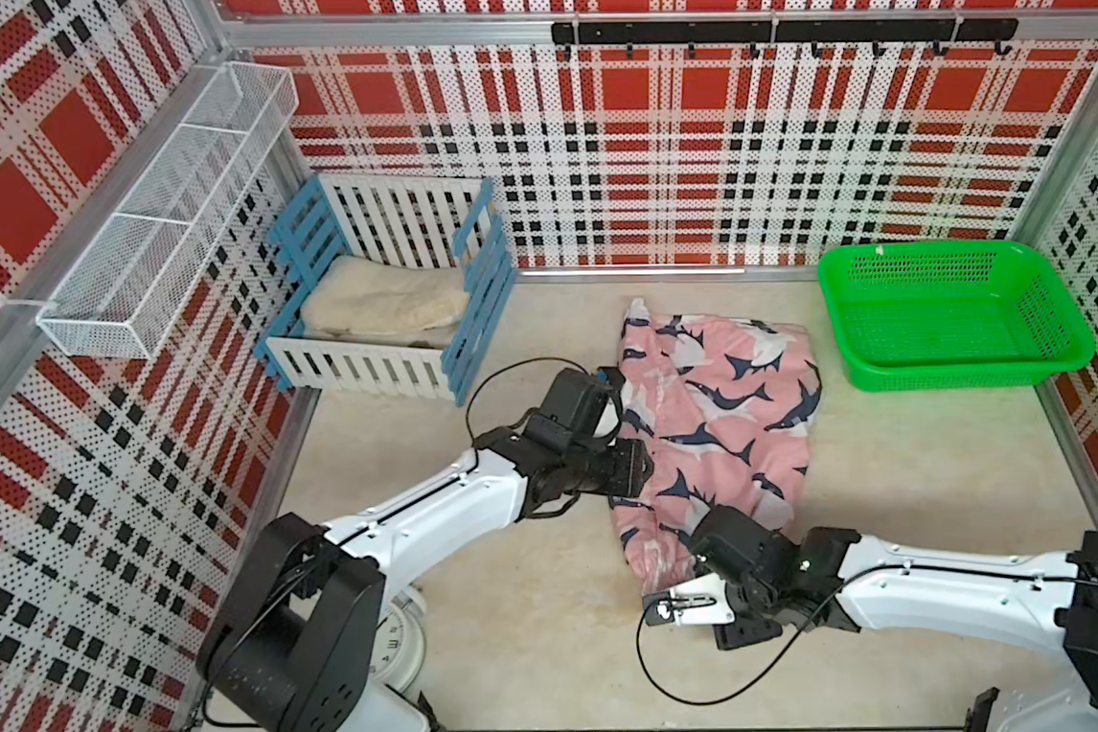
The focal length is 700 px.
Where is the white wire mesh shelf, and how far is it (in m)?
(125, 285), 0.705 m
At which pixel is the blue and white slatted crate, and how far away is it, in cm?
(387, 281), 117.5 cm
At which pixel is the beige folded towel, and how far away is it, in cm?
(352, 296), 114.0 cm
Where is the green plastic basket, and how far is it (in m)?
(944, 316), 1.195 m
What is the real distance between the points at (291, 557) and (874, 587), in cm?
42.9
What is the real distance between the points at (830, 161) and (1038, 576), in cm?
78.0
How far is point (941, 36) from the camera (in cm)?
90.7
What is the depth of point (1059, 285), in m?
1.107
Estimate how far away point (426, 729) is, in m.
0.650
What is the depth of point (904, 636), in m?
0.849
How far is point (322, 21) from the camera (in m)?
0.915
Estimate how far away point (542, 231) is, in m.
1.243
